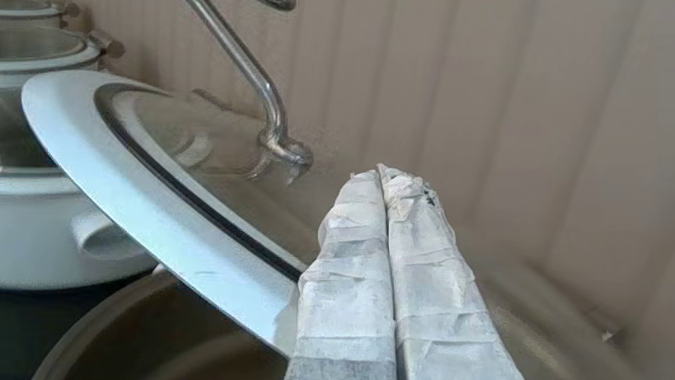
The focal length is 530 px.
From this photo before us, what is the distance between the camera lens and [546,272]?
41.9 cm

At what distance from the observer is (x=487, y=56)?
44.0 cm

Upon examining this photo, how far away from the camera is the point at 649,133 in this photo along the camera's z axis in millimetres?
349

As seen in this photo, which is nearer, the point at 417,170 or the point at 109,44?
the point at 417,170

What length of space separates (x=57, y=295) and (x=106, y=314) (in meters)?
0.21

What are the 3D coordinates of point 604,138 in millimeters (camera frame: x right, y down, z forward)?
(188, -36, 373)

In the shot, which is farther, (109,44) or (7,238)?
(109,44)

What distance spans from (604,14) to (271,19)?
0.41m

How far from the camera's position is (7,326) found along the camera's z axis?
445 millimetres

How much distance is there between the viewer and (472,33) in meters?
0.45

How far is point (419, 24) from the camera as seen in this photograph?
491mm

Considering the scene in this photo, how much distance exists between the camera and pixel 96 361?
31.1cm

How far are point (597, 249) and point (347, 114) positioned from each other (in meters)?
0.30

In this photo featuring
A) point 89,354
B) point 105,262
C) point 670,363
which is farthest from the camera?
point 105,262

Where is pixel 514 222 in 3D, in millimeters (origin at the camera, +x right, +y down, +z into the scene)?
(146, 27, 437)

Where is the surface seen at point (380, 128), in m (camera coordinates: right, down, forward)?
(0.044, -0.063, 0.548)

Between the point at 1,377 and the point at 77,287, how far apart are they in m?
0.13

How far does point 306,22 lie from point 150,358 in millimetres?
414

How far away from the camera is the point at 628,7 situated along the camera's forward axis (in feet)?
1.15

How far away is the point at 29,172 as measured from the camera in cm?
46.2

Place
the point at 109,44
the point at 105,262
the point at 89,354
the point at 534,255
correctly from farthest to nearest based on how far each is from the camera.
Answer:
1. the point at 109,44
2. the point at 105,262
3. the point at 534,255
4. the point at 89,354

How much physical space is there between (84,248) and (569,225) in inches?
15.70

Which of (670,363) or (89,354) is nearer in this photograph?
(89,354)
